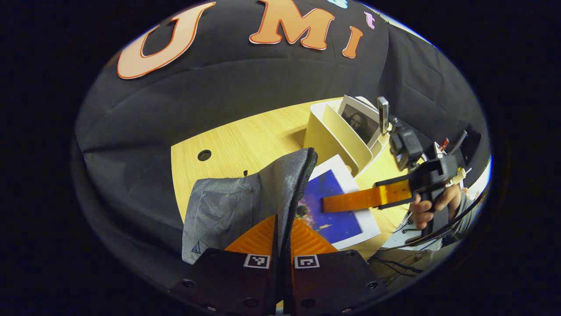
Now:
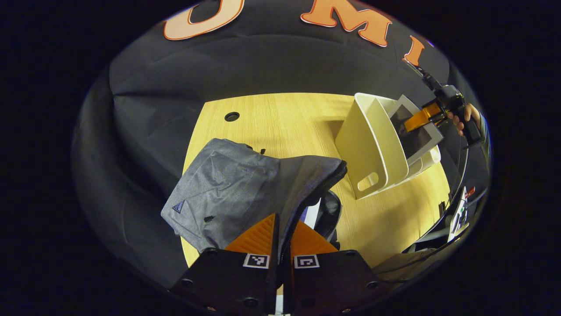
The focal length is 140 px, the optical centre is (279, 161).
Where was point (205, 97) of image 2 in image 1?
[170, 141]
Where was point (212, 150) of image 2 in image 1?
[200, 191]
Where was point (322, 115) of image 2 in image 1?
[284, 130]
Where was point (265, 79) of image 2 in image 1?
[222, 110]
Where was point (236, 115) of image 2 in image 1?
[208, 152]
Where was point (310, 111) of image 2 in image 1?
[273, 129]
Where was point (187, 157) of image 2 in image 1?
[179, 204]
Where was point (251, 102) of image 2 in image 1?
[216, 136]
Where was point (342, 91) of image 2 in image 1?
[293, 102]
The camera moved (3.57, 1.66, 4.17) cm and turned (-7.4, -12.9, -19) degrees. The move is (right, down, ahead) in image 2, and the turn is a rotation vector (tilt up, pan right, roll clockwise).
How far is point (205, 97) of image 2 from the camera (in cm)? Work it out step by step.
In image 1: (170, 141)
Lens distortion: too large to triangulate
Depth ≈ 47.2 cm
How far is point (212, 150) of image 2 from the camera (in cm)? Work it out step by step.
In image 1: (200, 191)
Lens distortion: too large to triangulate
Depth ≈ 33.8 cm
